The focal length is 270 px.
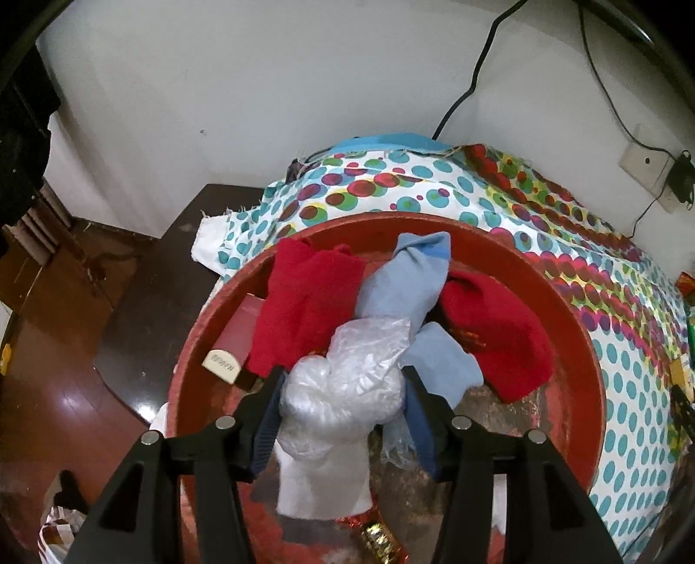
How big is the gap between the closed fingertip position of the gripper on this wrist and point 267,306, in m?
0.057

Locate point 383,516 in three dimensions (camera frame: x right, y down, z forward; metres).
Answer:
(0.027, 0.145, 0.133)

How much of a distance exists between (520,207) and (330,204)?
24.4 cm

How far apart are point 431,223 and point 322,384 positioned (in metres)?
0.165

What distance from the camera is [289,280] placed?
144 millimetres

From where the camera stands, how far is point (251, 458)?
0.211ft

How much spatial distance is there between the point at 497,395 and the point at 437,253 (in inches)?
4.64

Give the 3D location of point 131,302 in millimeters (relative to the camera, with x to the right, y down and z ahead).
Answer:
(-393, 5, 382)

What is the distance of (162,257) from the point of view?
430 mm

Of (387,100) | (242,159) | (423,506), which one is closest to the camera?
(423,506)

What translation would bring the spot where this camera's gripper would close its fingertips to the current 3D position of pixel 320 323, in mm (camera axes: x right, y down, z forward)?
(-12, -22, 17)

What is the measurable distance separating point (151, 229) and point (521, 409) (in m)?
1.250

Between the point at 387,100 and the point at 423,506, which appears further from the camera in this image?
the point at 387,100

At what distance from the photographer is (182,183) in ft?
1.897

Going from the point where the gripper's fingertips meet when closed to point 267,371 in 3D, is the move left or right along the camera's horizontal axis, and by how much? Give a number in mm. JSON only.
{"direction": "left", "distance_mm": 42}

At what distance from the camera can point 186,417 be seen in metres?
0.140

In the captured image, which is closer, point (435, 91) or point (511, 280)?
point (511, 280)

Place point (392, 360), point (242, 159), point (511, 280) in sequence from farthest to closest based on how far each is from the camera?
point (242, 159) → point (511, 280) → point (392, 360)

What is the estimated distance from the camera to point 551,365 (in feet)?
0.473

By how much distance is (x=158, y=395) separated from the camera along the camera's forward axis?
306 millimetres

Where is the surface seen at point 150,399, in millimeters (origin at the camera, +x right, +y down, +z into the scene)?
(-287, 150, 302)

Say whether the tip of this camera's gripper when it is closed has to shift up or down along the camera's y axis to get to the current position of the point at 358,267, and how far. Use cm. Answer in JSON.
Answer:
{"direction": "up", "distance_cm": 5.5}

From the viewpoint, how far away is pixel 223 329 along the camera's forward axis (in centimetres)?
17.0

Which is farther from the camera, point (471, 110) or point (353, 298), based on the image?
point (471, 110)

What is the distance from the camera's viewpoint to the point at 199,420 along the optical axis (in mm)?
151

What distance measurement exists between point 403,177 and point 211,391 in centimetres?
26.4

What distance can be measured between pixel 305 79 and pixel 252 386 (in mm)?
398
